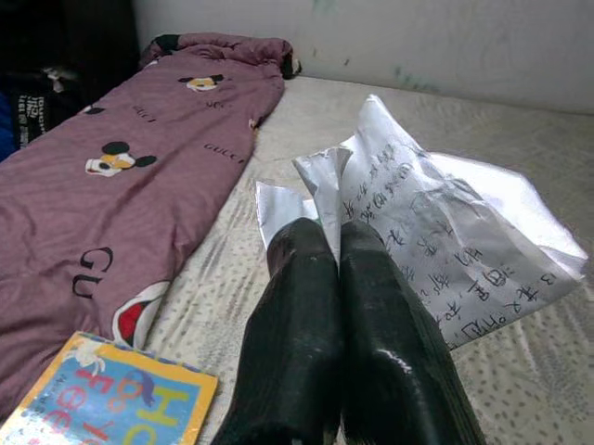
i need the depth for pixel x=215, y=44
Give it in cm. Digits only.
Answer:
130.1
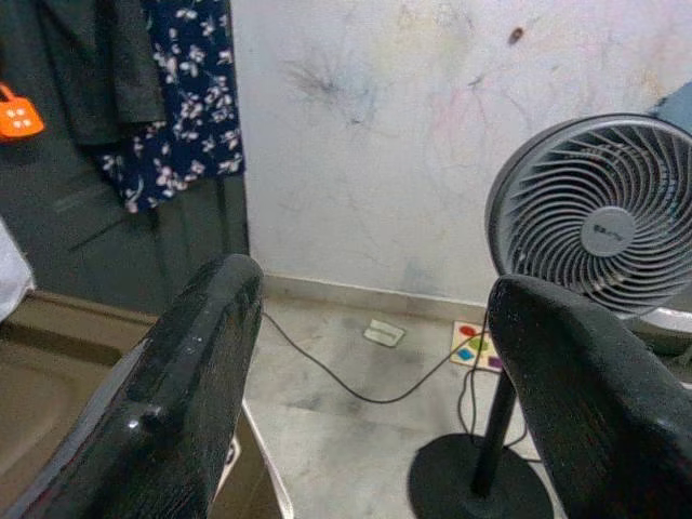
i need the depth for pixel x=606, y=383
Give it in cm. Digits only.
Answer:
6.1
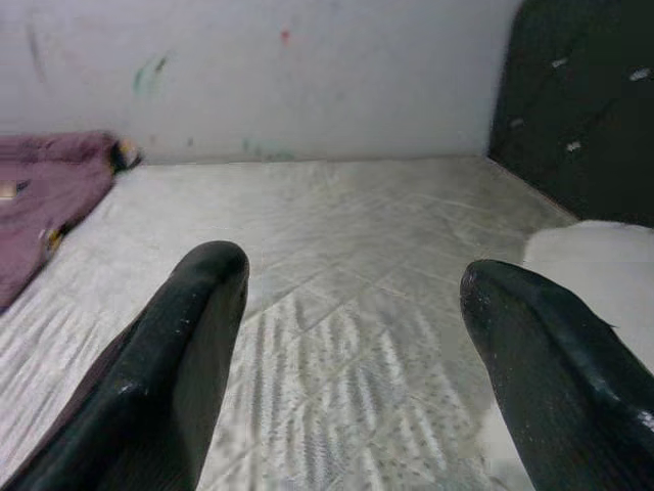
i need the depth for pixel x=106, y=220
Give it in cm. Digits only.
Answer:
101.7
